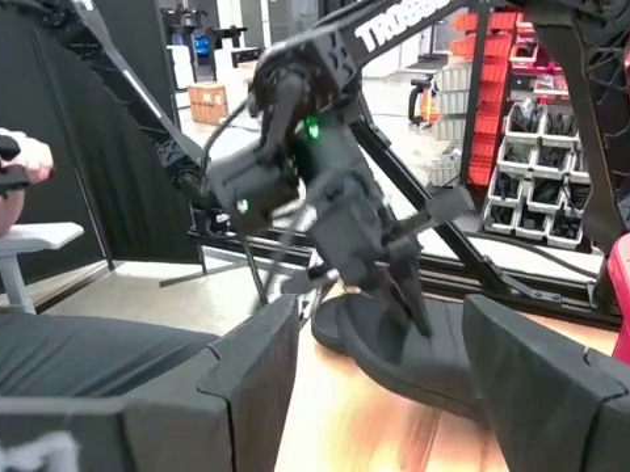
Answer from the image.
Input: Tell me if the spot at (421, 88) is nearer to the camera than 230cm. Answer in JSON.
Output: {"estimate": false}
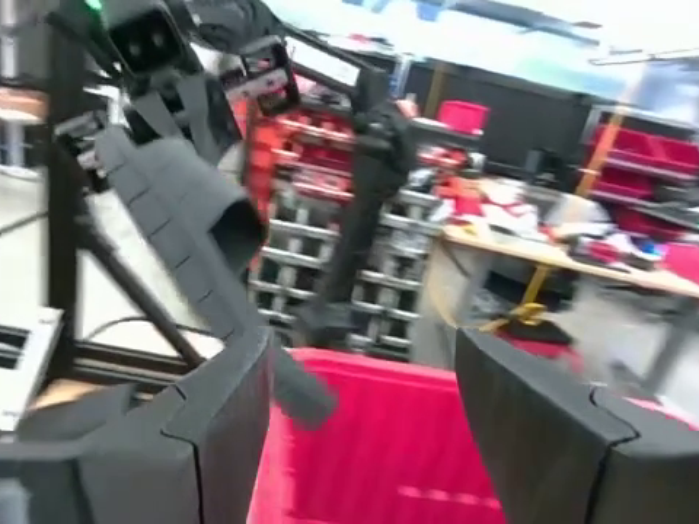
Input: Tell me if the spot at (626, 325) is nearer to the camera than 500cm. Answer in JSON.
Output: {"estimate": true}
